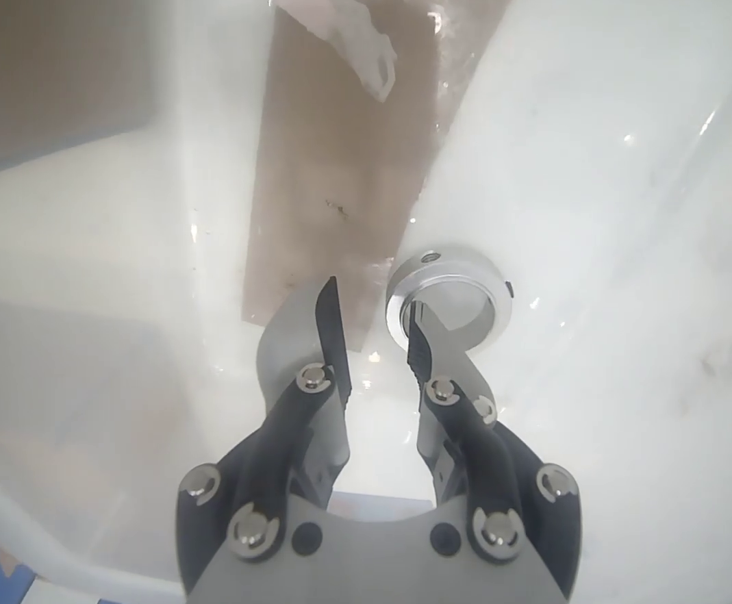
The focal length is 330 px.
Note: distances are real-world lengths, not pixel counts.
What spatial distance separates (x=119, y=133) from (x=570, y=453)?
0.853 ft

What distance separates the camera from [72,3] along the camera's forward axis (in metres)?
0.07

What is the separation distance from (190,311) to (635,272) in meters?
0.19

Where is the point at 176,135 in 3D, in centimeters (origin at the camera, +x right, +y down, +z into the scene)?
(-6.5, -5.7, 11.3)

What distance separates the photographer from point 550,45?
8.9 cm

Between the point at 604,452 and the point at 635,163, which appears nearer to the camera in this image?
the point at 635,163

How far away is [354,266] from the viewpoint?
0.444 feet

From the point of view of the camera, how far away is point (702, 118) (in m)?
0.09

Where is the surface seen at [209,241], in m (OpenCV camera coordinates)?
(-0.064, -0.025, 0.136)

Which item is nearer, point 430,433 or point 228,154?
point 430,433

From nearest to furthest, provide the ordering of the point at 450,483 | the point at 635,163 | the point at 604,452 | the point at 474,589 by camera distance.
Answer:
1. the point at 474,589
2. the point at 450,483
3. the point at 635,163
4. the point at 604,452

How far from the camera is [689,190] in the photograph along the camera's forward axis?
104mm

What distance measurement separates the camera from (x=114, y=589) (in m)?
0.10

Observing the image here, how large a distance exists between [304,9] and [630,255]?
13.8cm

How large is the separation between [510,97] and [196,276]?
13.8 centimetres

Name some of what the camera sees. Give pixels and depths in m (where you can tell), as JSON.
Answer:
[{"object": "pale plastic spanner", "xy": [352, 20], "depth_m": 0.091}, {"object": "metal ring", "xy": [449, 261]}]

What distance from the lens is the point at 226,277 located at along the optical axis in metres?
0.14

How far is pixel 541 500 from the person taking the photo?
65 mm
